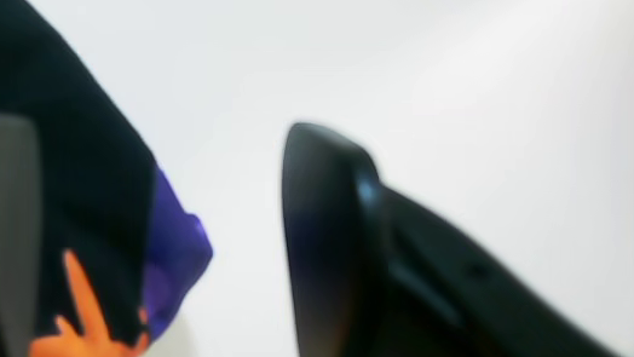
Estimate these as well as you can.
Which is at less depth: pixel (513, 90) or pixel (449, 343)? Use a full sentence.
Pixel (513, 90) and pixel (449, 343) differ in depth, and the closer of them is pixel (449, 343).
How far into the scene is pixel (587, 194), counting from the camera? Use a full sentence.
From where the picture was taken, pixel (587, 194) is about 35.9cm away.
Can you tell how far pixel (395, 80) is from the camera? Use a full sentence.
The estimated depth of pixel (395, 80) from the camera is 29.8cm.
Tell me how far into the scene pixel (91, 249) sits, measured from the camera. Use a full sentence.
Seen from the camera, pixel (91, 249) lies at a depth of 17.2cm.
